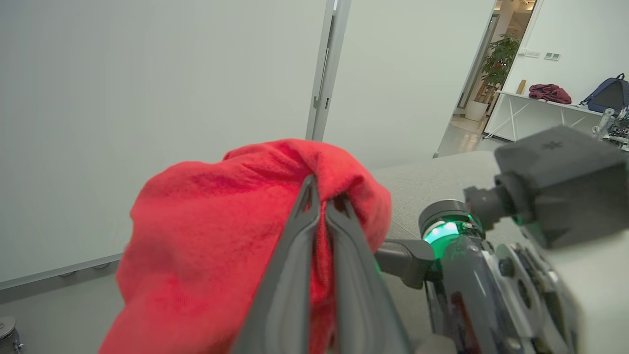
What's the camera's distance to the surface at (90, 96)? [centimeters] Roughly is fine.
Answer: 48
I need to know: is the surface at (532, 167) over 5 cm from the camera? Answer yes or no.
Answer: Yes
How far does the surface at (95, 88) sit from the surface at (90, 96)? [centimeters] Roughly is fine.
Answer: 2
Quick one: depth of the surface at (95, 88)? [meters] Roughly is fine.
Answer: 0.48
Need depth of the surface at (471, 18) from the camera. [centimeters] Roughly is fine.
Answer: 109
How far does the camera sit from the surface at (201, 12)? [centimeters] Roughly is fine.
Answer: 51
